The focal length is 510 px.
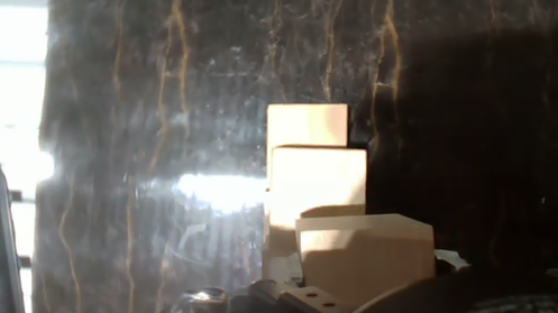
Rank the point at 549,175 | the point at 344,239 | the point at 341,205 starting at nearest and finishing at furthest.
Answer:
the point at 344,239
the point at 341,205
the point at 549,175

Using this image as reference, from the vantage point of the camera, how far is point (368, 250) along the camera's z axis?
176 millimetres

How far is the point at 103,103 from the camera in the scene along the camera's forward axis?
35.4 centimetres

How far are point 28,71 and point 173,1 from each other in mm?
113

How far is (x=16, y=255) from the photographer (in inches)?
13.93

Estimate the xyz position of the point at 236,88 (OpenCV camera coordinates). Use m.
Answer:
(-0.030, -0.048, 0.352)

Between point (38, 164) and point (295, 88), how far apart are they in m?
0.19

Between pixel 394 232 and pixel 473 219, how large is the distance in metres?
0.20

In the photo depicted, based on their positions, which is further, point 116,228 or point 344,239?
point 116,228

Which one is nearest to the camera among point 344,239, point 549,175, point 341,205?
point 344,239

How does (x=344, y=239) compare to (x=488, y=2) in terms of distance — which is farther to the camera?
(x=488, y=2)

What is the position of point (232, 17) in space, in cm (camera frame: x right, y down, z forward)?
(-3.2, -9.7, 35.3)

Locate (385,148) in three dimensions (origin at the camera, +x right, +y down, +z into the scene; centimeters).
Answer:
(7.3, -0.5, 34.9)

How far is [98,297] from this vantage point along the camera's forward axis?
0.35 metres

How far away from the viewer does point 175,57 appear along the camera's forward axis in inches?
13.91

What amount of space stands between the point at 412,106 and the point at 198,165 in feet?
0.50

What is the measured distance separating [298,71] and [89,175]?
0.16 metres

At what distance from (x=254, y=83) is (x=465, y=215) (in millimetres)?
170

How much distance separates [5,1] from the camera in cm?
35.8

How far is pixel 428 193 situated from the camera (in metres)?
0.35

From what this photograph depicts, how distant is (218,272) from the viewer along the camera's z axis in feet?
1.15

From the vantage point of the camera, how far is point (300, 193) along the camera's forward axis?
0.25 m
